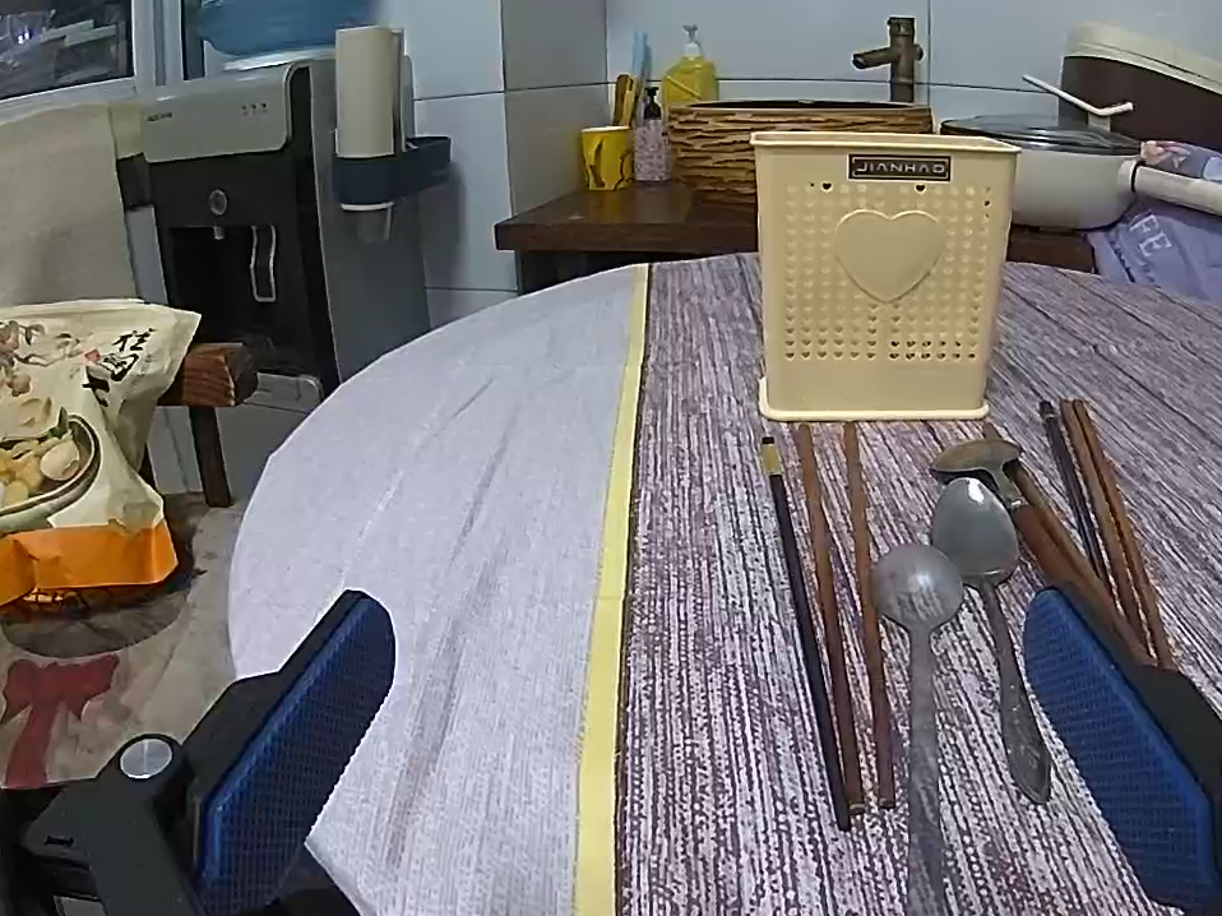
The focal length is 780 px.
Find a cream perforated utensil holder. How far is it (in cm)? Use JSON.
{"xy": [885, 237], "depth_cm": 39.5}
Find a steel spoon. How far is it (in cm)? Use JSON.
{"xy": [970, 524], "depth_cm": 29.9}
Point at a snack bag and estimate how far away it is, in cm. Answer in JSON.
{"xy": [70, 387], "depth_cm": 42.3}
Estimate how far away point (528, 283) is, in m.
1.14
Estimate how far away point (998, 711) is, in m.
0.22
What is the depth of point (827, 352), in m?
0.43
